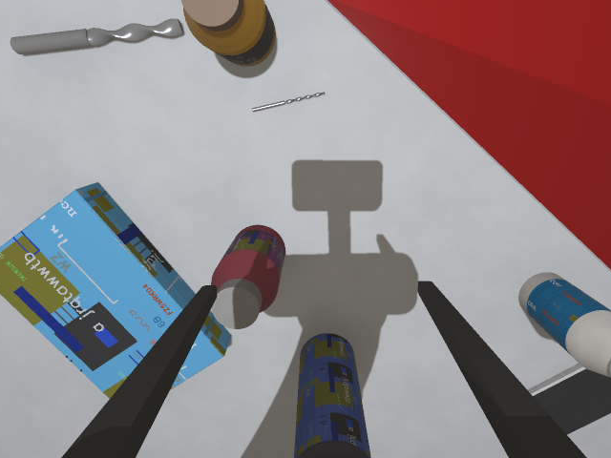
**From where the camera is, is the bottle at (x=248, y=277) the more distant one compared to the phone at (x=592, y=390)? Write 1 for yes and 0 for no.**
0

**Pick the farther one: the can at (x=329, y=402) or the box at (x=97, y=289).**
box

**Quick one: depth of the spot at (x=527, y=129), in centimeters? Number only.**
97.4

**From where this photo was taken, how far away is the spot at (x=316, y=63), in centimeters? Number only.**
30.0

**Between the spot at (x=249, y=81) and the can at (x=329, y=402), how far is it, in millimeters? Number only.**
253

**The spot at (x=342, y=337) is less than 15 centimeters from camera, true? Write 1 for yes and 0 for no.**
0

